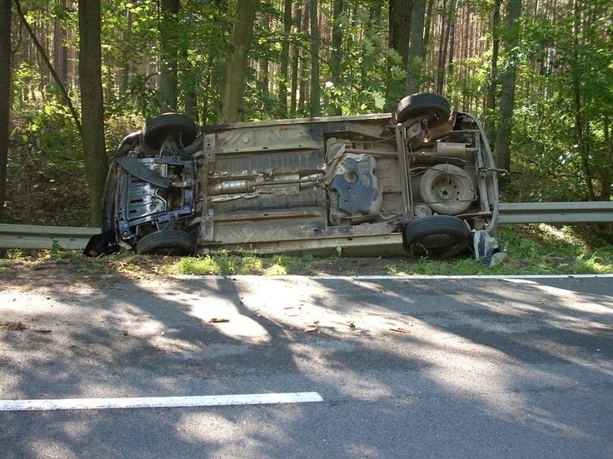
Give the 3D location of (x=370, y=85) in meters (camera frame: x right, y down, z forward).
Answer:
(1.24, -2.82, 11.08)

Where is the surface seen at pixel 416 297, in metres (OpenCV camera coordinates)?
(1.10, 0.68, 5.73)

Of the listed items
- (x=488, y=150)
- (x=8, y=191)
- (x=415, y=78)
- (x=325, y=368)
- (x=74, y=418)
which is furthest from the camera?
(x=8, y=191)

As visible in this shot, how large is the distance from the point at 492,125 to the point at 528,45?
5212 millimetres

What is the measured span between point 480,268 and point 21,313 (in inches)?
202

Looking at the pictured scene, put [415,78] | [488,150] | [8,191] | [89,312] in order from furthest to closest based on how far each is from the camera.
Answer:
[8,191] > [415,78] > [488,150] > [89,312]

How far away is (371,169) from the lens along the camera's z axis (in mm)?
8263

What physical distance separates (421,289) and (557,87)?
9.06 m

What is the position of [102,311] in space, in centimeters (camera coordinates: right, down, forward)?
(-180, 72, 505)

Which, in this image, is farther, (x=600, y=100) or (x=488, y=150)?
(x=600, y=100)

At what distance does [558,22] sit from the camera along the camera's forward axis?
12.1 metres

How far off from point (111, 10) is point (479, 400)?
1514cm

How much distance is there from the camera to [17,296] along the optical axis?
543 cm

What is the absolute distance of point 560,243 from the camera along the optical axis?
41.1ft

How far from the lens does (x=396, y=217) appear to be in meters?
8.17

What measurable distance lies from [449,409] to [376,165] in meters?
5.39

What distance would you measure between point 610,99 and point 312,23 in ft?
35.6

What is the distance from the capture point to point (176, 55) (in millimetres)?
14329

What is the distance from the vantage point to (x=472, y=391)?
374 cm

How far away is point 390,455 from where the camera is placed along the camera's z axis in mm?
3051

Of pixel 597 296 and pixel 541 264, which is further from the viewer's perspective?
pixel 541 264

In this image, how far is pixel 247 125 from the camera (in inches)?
337

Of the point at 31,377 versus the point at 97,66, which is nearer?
the point at 31,377
